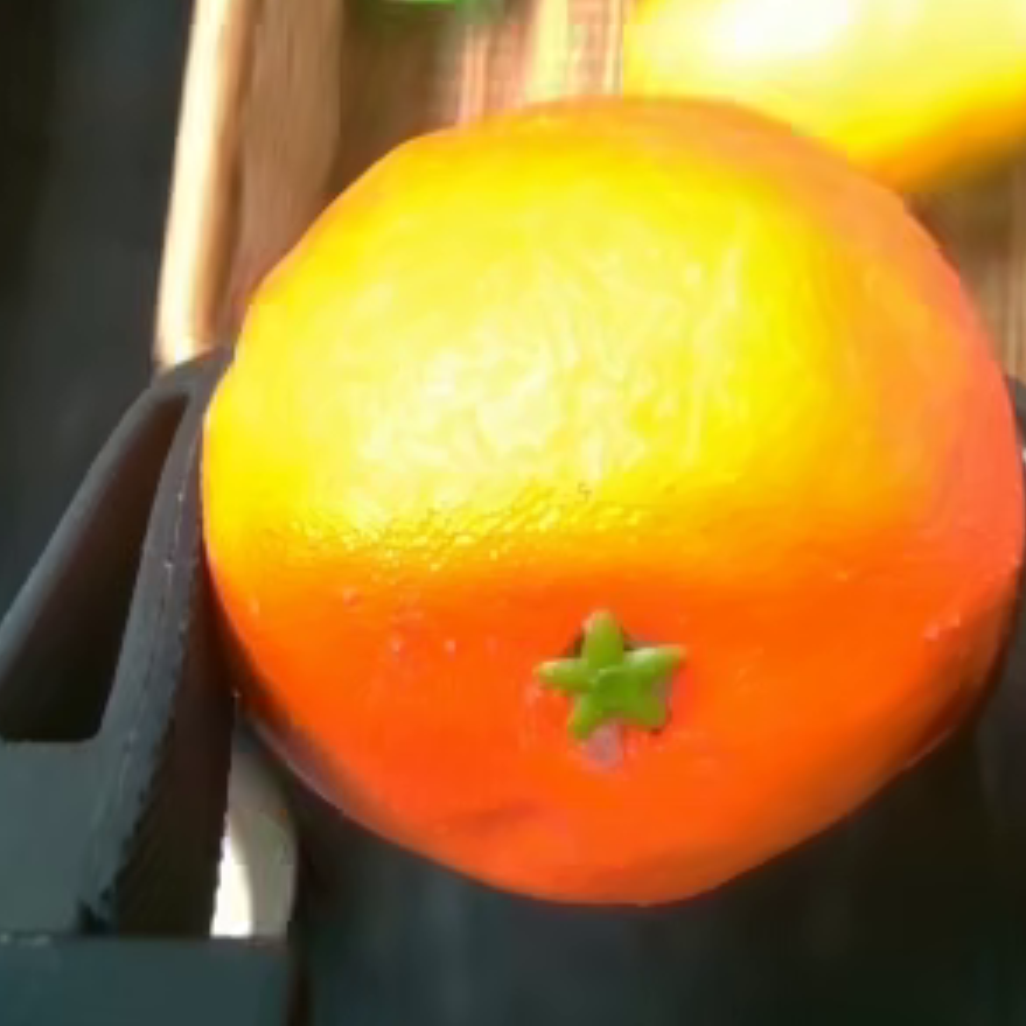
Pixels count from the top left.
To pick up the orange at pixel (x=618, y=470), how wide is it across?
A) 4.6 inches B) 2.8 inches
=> B) 2.8 inches
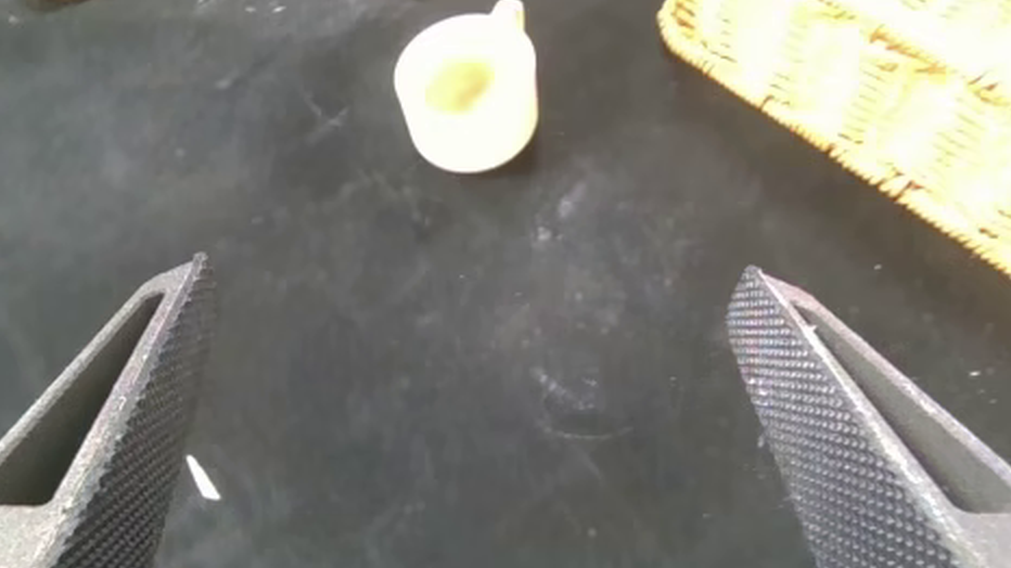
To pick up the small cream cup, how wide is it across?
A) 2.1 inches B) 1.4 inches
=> A) 2.1 inches
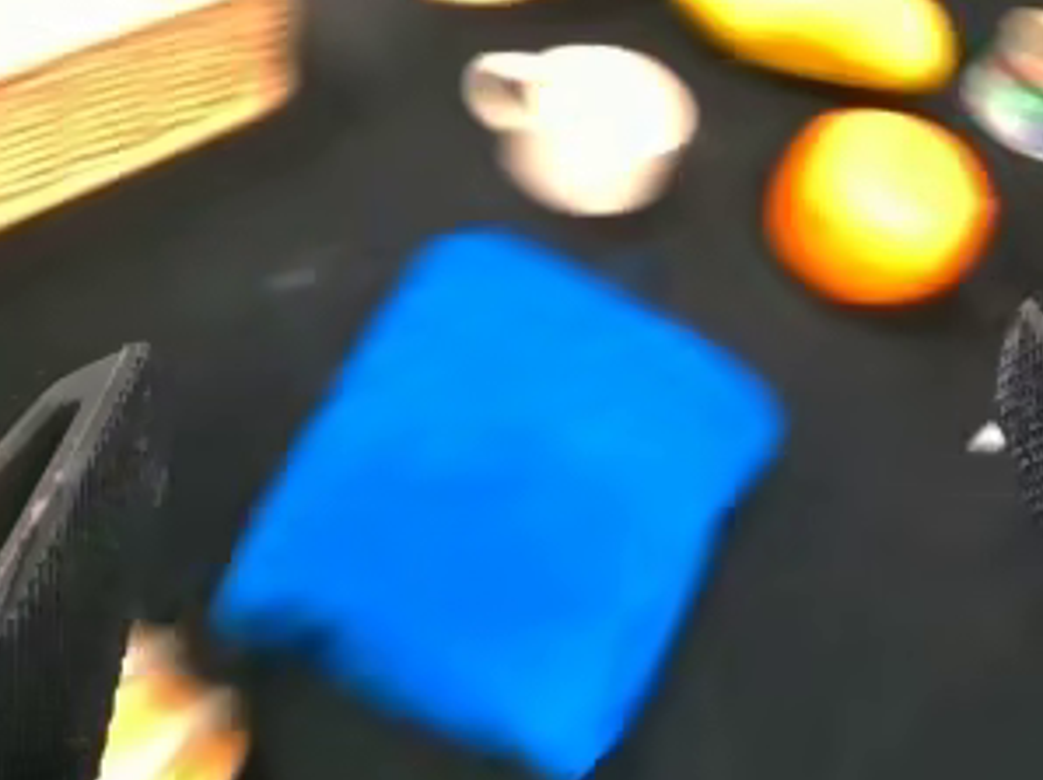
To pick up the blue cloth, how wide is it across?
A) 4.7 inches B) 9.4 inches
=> A) 4.7 inches
